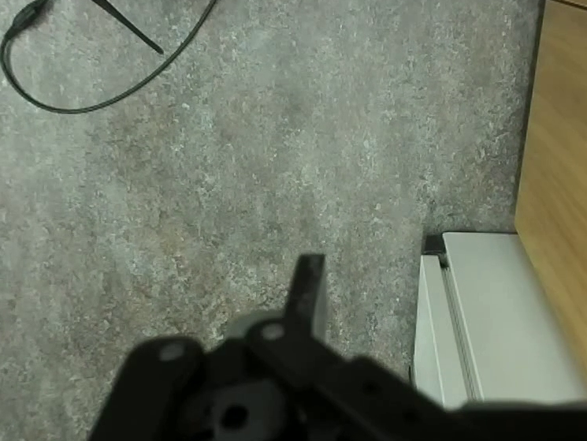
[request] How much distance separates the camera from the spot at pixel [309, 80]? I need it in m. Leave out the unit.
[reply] 1.199
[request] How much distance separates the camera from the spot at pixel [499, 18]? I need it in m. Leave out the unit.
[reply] 1.078
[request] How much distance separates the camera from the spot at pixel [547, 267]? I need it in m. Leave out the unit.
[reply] 0.910
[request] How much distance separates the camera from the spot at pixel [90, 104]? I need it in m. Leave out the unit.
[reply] 1.304
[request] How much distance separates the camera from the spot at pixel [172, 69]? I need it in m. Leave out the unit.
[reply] 1.239
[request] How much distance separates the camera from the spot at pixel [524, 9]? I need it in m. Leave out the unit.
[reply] 1.063
